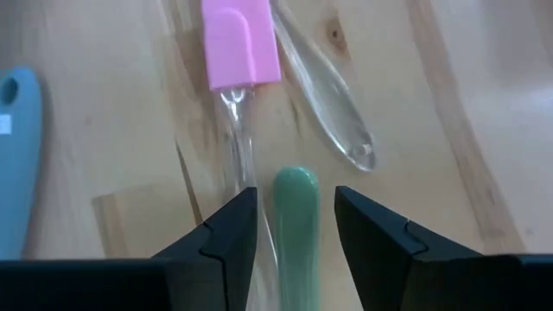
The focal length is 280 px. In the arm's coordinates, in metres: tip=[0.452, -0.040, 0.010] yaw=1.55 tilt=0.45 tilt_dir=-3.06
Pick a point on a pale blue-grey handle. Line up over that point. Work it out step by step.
Pale blue-grey handle: pixel (20, 86)
Spot straight below the gripper: (300, 198)
Gap right in the image ≈ -0.121 m
Gap up in the image ≈ 0.048 m
Image right, in the arm's axes = (cos(yaw), sin(yaw)) = (cos(1.55), sin(1.55)) = (0.021, 1.000)
Image up, in the arm's axes = (-sin(yaw), cos(yaw)) = (-1.000, 0.021)
Move = gap right × image right + gap up × image up = -0.121 × (0.021, 1.000) + 0.048 × (-1.000, 0.021) = (-0.051, -0.120) m
New position = tip + move = (0.452, -0.040) + (-0.051, -0.120) = (0.401, -0.160) m
Distance to move = √((-0.051)² + (-0.120)²) = 0.130 m
Lined up already (within 0.02 m)? 0.130 ≥ 0.02, so no
